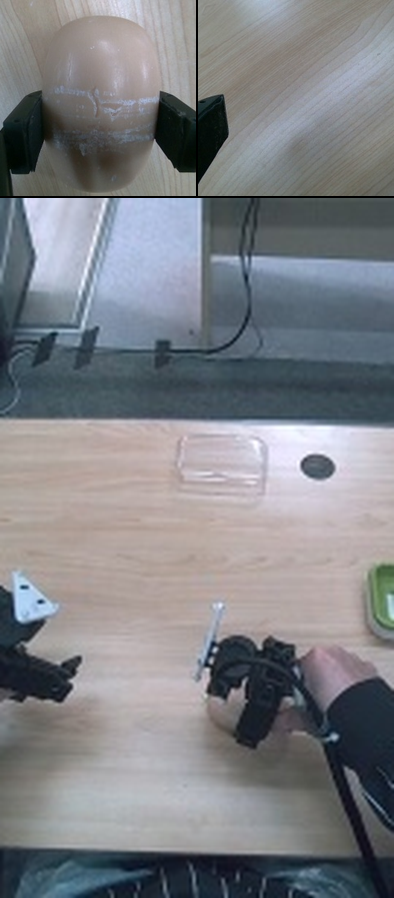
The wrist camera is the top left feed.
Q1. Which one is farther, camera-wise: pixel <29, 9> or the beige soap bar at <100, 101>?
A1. pixel <29, 9>

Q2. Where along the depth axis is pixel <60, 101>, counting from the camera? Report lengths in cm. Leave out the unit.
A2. 7.2

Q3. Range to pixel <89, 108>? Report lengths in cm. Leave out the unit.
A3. 7.1

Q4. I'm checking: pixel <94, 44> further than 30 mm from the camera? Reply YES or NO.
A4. YES

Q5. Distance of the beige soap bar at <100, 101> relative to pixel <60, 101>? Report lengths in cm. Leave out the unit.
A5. 1.7

